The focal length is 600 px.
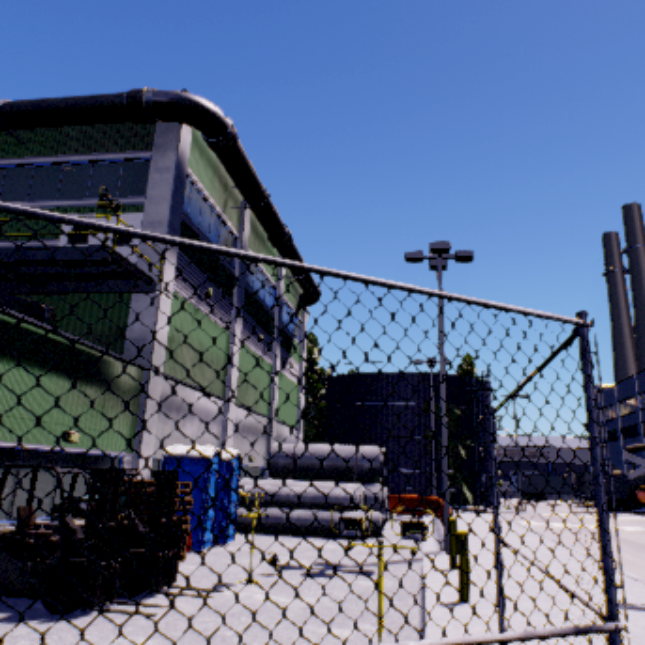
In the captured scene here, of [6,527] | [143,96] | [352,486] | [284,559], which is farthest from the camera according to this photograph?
[352,486]

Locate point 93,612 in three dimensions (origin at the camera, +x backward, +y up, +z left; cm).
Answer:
(-1011, -462, 372)

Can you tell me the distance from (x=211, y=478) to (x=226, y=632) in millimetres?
9955

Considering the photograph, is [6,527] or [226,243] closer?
[6,527]

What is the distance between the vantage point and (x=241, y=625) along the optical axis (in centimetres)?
971

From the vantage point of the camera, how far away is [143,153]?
20.7 meters

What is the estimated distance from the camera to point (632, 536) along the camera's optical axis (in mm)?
32396

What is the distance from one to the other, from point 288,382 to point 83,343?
24.7 m

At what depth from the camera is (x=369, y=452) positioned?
30098 millimetres

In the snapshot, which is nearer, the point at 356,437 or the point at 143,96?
the point at 143,96

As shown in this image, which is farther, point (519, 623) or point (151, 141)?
point (151, 141)

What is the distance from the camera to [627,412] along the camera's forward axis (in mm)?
76882

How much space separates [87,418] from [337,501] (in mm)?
11943

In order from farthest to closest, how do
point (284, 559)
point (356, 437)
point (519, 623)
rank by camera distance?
point (356, 437) → point (284, 559) → point (519, 623)

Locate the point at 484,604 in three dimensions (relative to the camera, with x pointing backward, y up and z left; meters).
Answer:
(-11.40, -5.02, -2.91)

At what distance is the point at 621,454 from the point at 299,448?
2466 inches

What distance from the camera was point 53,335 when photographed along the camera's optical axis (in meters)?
13.9

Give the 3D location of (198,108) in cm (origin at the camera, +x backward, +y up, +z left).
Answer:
(-1957, 726, 418)

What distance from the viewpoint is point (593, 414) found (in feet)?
11.6

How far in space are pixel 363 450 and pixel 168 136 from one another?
1766 cm

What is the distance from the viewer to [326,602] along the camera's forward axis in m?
11.7

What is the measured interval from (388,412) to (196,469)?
42347 mm

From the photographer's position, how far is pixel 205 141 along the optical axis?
69.4ft
